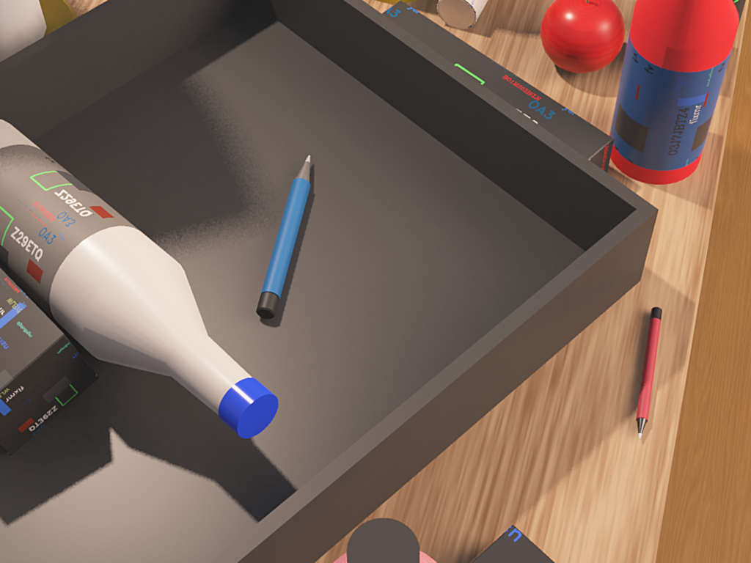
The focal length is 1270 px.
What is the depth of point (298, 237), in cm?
87.5
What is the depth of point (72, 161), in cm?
92.0
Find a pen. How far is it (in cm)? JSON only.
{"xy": [648, 369], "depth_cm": 80.2}
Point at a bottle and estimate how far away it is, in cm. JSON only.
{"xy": [113, 285], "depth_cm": 73.9}
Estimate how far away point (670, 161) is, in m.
0.88
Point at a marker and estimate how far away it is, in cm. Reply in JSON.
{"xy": [284, 244], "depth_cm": 85.5}
